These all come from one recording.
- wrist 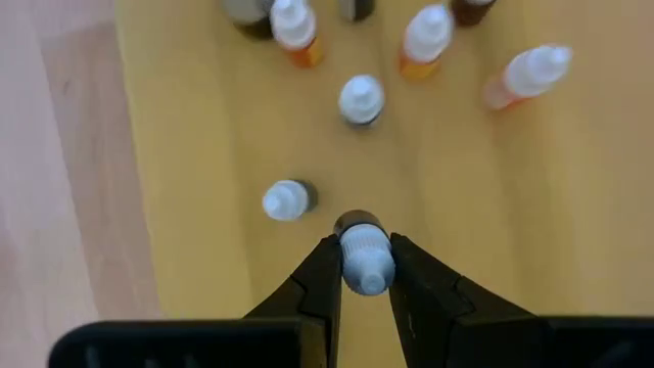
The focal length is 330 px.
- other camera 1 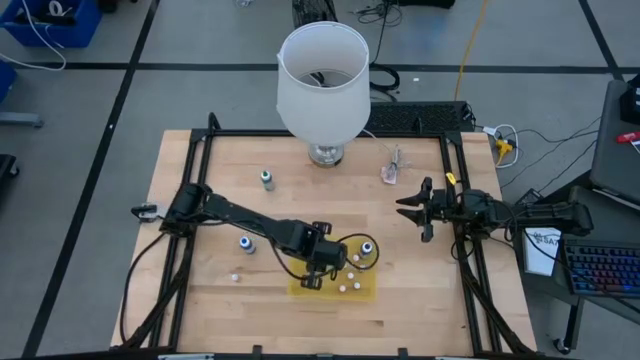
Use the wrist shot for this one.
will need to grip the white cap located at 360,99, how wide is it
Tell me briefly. Close to 0.7 in.
